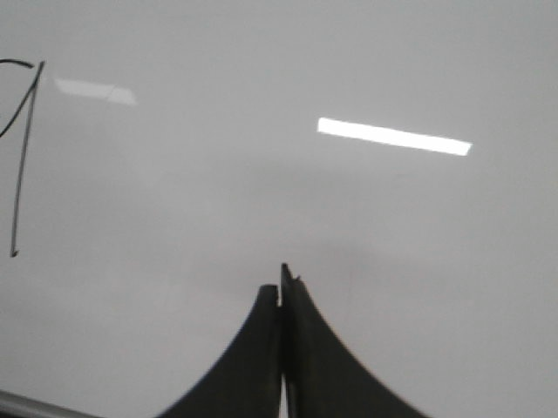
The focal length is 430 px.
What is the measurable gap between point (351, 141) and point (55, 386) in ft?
1.091

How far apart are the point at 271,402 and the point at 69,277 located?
353 millimetres

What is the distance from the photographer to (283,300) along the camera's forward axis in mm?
103

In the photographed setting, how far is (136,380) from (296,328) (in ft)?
1.085

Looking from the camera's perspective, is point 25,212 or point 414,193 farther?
point 25,212

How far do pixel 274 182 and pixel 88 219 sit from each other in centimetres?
16.1

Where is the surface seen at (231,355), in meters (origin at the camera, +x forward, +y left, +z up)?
(0.079, 0.008, -0.029)

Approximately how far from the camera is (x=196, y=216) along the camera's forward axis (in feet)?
1.118

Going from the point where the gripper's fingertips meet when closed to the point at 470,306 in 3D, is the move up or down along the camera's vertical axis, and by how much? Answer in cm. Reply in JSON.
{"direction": "down", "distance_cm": 4.5}

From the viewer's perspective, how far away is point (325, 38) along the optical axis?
310 millimetres

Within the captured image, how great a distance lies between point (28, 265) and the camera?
1.233 feet

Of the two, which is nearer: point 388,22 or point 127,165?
point 388,22

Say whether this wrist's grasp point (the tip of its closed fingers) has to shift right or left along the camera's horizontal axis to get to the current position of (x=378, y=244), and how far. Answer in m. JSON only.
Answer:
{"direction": "right", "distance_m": 0.073}

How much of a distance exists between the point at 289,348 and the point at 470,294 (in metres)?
0.263

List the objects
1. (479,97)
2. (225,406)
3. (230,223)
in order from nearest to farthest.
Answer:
(225,406) < (479,97) < (230,223)

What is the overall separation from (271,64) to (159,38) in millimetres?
92

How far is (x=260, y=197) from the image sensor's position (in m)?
0.329

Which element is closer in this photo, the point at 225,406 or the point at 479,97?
the point at 225,406

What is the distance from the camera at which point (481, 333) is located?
0.310m

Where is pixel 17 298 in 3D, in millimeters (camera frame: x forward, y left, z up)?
(381, 227, -87)

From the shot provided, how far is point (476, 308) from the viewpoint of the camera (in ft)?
1.014

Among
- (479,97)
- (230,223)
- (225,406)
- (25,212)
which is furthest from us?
(25,212)

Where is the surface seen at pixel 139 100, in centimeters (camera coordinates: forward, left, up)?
(34.1, 10.8, 7.8)

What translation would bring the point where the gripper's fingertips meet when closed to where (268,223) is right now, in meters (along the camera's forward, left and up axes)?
(0.214, 0.009, 0.013)

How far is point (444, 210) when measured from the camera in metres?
0.307

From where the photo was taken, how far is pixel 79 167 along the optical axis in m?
0.357

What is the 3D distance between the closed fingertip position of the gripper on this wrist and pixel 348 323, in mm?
225
